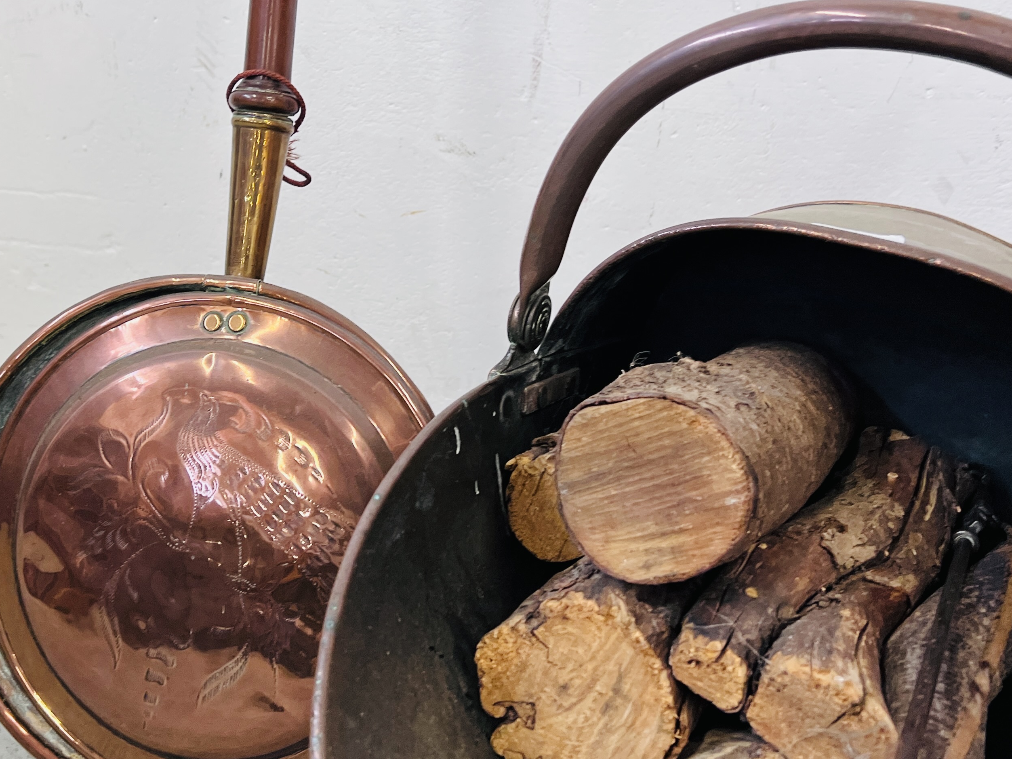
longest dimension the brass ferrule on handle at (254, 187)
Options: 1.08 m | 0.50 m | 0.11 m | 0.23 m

0.11 m

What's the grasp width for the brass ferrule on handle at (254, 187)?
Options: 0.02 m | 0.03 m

0.03 m

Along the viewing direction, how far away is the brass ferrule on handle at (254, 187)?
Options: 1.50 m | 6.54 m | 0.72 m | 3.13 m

0.72 m

